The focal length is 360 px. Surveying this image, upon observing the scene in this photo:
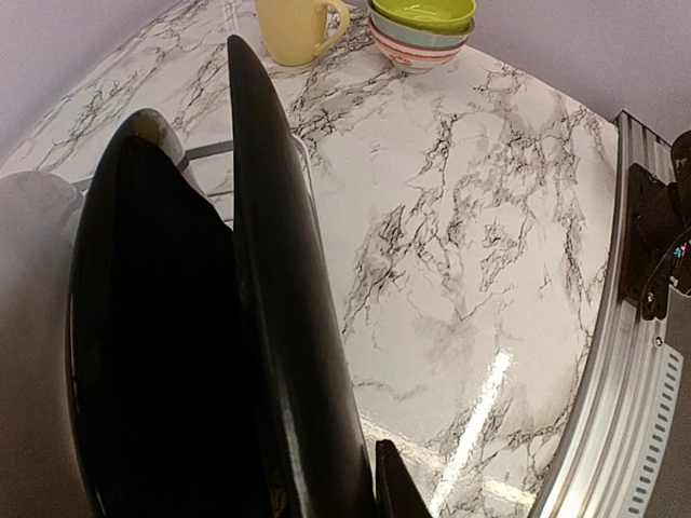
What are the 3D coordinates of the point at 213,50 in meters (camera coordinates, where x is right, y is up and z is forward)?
(-0.182, 0.282, 0.395)

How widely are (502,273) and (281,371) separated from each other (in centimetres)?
27.0

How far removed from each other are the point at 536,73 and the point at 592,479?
19.31 inches

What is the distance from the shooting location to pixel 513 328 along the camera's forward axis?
0.277 metres

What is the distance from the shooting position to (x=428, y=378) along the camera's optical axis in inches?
10.22

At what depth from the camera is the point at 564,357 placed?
26.9 centimetres

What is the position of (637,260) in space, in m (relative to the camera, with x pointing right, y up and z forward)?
(0.297, 0.006, 0.299)

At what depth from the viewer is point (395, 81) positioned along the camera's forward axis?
38.0 centimetres

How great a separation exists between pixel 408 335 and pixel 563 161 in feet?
0.890

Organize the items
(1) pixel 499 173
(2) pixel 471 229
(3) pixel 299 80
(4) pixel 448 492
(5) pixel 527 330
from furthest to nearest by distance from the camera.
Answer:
1. (3) pixel 299 80
2. (1) pixel 499 173
3. (2) pixel 471 229
4. (5) pixel 527 330
5. (4) pixel 448 492

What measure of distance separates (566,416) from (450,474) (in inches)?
4.36

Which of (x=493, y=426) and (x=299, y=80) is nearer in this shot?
(x=493, y=426)

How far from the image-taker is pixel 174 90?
364 millimetres

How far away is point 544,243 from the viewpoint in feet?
1.016

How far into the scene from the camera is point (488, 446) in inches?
9.47

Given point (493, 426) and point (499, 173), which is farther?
point (499, 173)

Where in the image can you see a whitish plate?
[27,325]

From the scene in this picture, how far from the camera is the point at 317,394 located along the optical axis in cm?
7.0
